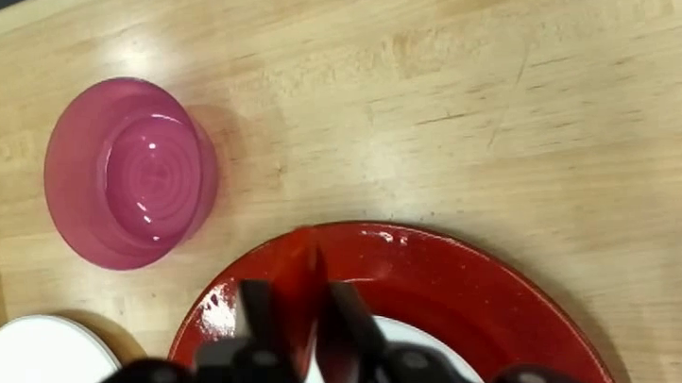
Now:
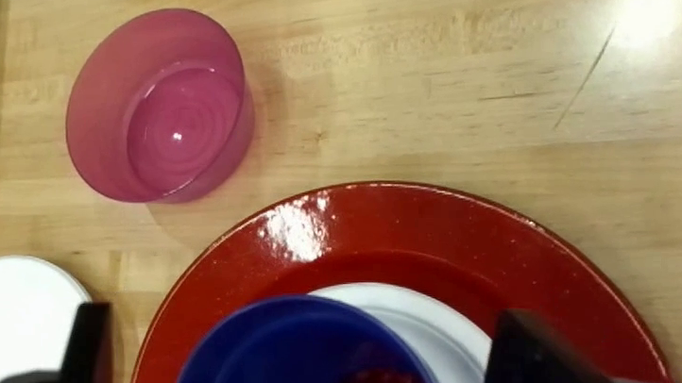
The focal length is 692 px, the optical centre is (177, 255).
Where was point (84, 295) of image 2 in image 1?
[99, 343]
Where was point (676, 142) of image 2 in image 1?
[598, 151]
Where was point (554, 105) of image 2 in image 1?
[486, 123]
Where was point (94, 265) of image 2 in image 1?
[102, 311]
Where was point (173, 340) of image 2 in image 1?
hidden
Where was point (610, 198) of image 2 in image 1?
[546, 207]
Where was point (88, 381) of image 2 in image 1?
on the gripper
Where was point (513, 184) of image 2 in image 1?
[459, 202]
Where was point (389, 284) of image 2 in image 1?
hidden
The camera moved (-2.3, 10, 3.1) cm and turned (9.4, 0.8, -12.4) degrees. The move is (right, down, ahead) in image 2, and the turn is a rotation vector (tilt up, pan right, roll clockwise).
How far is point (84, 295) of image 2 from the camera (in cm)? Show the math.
Match in image 1: (99, 343)
Lens distortion: small
Corrected for the turn = (99, 343) rotated by (-9.4, -0.8, 12.4) degrees = (56, 440)
Parallax in y = 440 - 295 = 145 px
Pixels from centre = 440 - 255 = 185 px
Depth = (focal length * move down - pixels from centre * move ahead) / parallax = (692 * 10 - 185 * 3.1) / 145 = (6920 - 573.5) / 145 = 6346.5 / 145 = 43.8 cm
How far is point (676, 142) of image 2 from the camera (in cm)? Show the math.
Match in image 1: (598, 151)
Lens distortion: small
Corrected for the turn = (598, 151) rotated by (-9.4, -0.8, 12.4) degrees = (585, 356)
Parallax in y = 356 - 142 = 214 px
Pixels from centre = 356 - 255 = 101 px
Depth = (focal length * move down - pixels from centre * move ahead) / parallax = (692 * 10 - 101 * 3.1) / 214 = (6920 - 313.1) / 214 = 6606.9 / 214 = 30.9 cm
